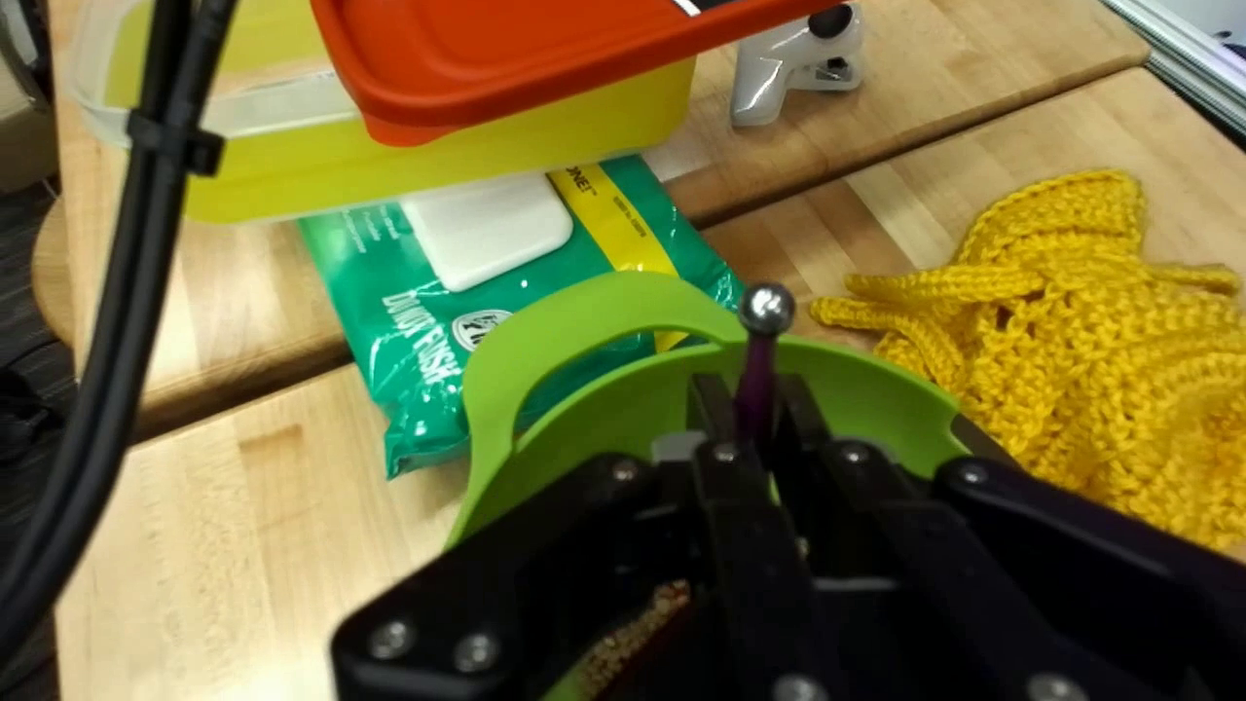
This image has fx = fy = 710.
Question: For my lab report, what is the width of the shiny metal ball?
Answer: 1.1 cm.

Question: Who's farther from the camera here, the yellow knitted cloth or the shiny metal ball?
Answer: The yellow knitted cloth.

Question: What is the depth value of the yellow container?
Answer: 26.6 cm.

